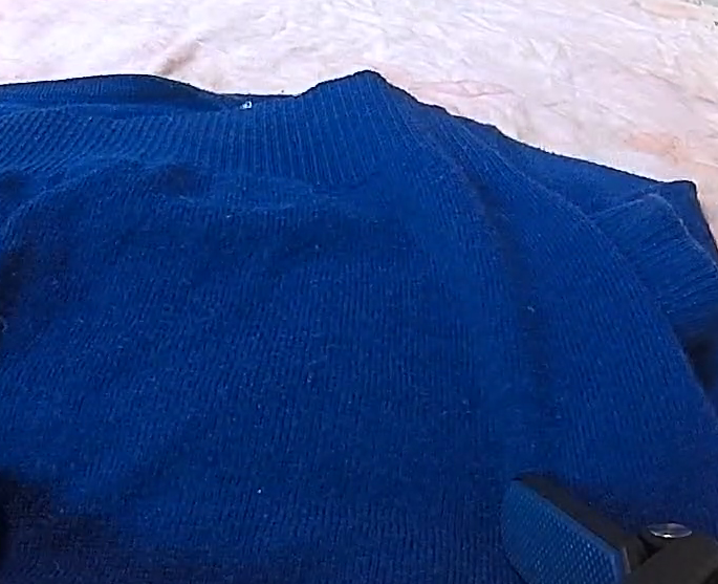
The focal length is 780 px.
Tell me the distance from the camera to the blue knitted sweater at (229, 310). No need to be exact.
About 169 mm
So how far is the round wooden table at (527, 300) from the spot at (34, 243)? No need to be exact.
Round wooden table not visible
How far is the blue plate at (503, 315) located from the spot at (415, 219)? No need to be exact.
Blue plate not visible
